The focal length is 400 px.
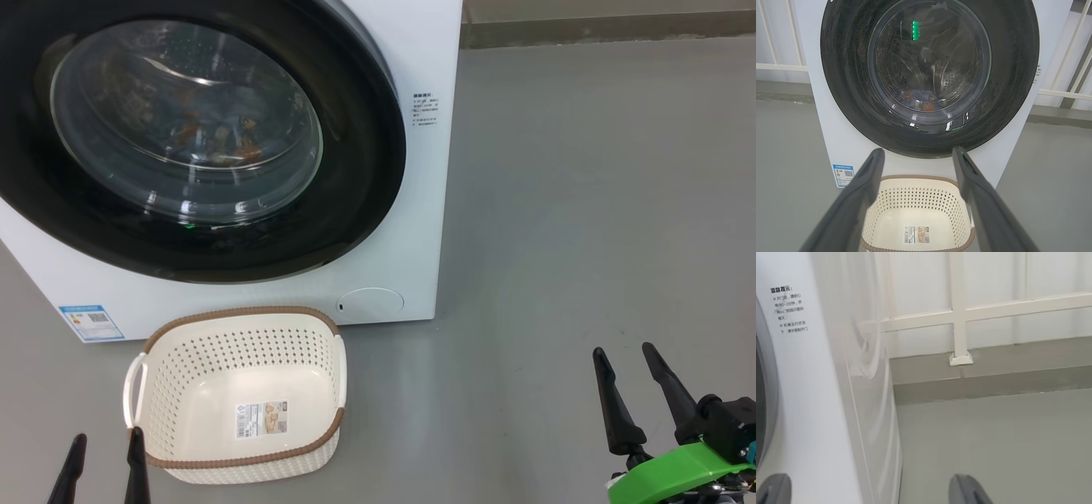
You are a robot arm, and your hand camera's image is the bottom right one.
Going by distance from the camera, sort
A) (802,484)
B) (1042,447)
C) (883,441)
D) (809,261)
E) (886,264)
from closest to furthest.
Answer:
(809,261), (802,484), (883,441), (1042,447), (886,264)

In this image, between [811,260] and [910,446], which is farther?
[910,446]

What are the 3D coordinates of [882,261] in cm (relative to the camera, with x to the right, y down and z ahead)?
(-12.1, -32.9, 116.8)

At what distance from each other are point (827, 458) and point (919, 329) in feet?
2.864

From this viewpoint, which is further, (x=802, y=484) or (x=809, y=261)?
(x=802, y=484)

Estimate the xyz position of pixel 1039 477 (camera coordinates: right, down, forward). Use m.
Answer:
(0.237, 0.210, 0.858)

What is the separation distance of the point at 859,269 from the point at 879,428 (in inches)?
9.49

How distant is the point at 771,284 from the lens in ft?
1.242

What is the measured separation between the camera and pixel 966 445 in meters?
0.999

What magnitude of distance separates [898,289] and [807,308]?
2.795 ft

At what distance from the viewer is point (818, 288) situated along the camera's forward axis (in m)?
0.386

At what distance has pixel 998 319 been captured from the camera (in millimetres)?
1352

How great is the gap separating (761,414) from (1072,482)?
66.4cm

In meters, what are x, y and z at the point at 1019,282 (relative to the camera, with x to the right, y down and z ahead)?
(0.268, -0.271, 1.244)

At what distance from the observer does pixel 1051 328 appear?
4.503ft

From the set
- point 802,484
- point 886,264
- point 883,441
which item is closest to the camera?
point 802,484

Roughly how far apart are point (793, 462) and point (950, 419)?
719 millimetres

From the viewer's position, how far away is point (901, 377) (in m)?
1.216

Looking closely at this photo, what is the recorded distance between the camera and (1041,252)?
3.994ft

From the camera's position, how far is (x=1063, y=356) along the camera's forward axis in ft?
4.219

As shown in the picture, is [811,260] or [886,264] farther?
[886,264]

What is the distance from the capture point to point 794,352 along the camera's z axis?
0.405 m

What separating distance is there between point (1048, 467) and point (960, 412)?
13.22 inches
